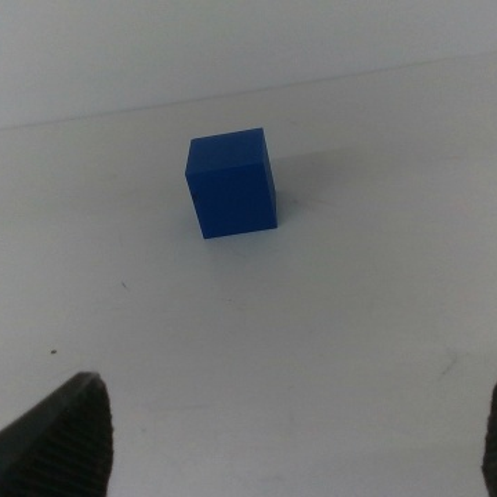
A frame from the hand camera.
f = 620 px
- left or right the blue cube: left
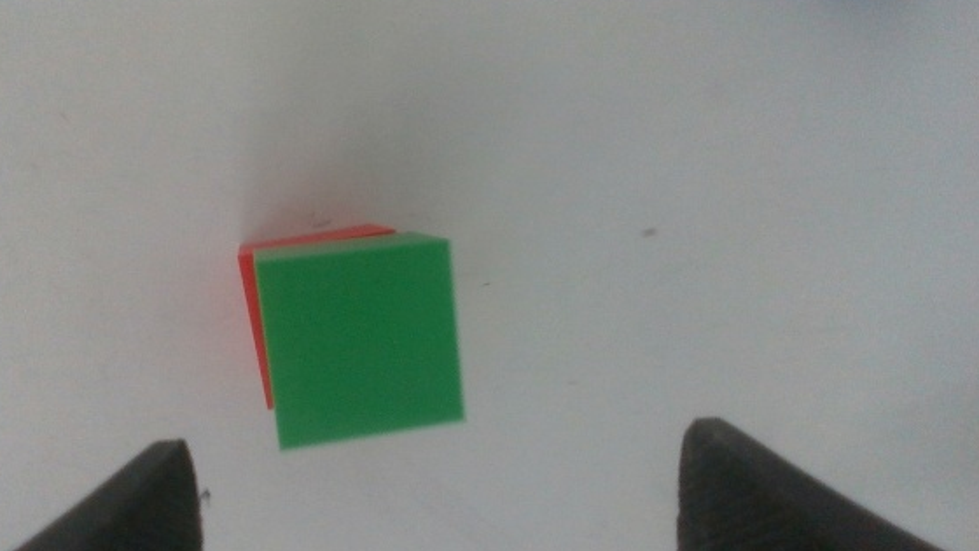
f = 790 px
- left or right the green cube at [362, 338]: left
